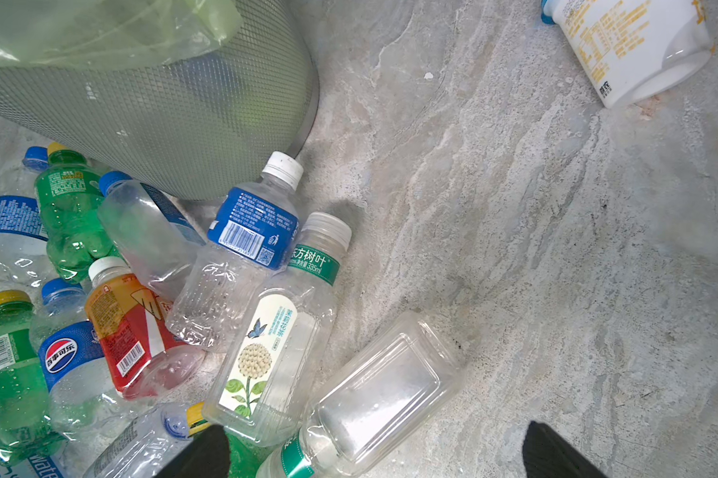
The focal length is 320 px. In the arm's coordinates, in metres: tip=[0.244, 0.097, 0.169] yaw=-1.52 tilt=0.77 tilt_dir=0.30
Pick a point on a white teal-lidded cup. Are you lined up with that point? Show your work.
White teal-lidded cup: pixel (633, 25)
Spot straight below the gripper: (412, 398)
Gap right in the picture ~ 0.157 m
Gap up in the picture ~ 0.222 m
Picture right, in the arm's axes = (cos(yaw), sin(yaw)) = (cos(-1.52), sin(-1.52)) = (0.051, -0.999)
Picture up, in the arm's axes = (-sin(yaw), cos(yaw)) = (0.999, 0.051)
Move = gap right * picture right + gap up * picture up = 0.157 * (0.051, -0.999) + 0.222 * (0.999, 0.051) = (0.230, -0.146) m
Target = tip + move = (0.244, 0.097) + (0.230, -0.146) = (0.474, -0.049) m
Length of the move = sqrt(0.230**2 + (-0.146)**2) = 0.272 m
Lined up (within 0.02 m)? 0.272 >= 0.02, so no
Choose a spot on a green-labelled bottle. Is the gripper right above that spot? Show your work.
Green-labelled bottle: pixel (69, 193)
Spot straight below the gripper: (412, 398)
Gap right in the picture ~ -0.334 m
Gap up in the picture ~ 0.170 m
Picture right, in the arm's axes = (cos(yaw), sin(yaw)) = (cos(-1.52), sin(-1.52)) = (0.051, -0.999)
Picture up, in the arm's axes = (-sin(yaw), cos(yaw)) = (0.999, 0.051)
Move = gap right * picture right + gap up * picture up = -0.334 * (0.051, -0.999) + 0.170 * (0.999, 0.051) = (0.153, 0.342) m
Target = tip + move = (0.244, 0.097) + (0.153, 0.342) = (0.397, 0.439) m
Length of the move = sqrt(0.153**2 + 0.342**2) = 0.375 m
Lined up (within 0.02 m)? 0.375 >= 0.02, so no
